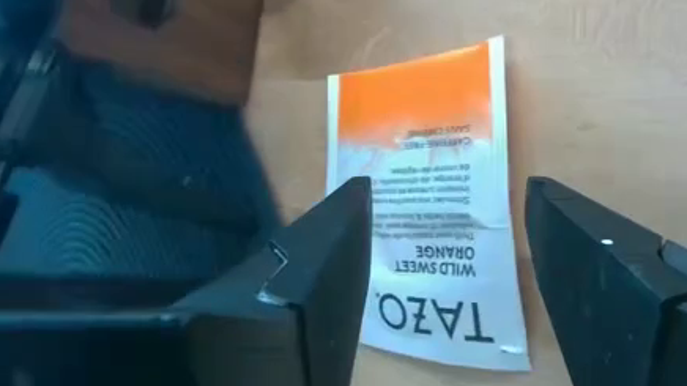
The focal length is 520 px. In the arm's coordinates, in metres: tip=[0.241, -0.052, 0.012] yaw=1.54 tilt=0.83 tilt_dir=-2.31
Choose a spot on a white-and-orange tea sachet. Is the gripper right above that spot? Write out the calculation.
White-and-orange tea sachet: pixel (429, 191)
Going straight down, the gripper lands at: (511, 205)
Gap right in the image ~ -0.024 m
Gap up in the image ~ 0.003 m
Image right, in the arm's axes = (cos(yaw), sin(yaw)) = (cos(1.54), sin(1.54)) = (0.031, 1.000)
Image up, in the arm's axes = (-sin(yaw), cos(yaw)) = (-1.000, 0.031)
Move = gap right * image right + gap up * image up = -0.024 * (0.031, 1.000) + 0.003 * (-1.000, 0.031) = (-0.004, -0.024) m
New position = tip + move = (0.241, -0.052) + (-0.004, -0.024) = (0.237, -0.076) m
Distance to move = sqrt((-0.004)**2 + (-0.024)**2) = 0.024 m
Lined up (within 0.02 m)? 0.024 >= 0.02, so no
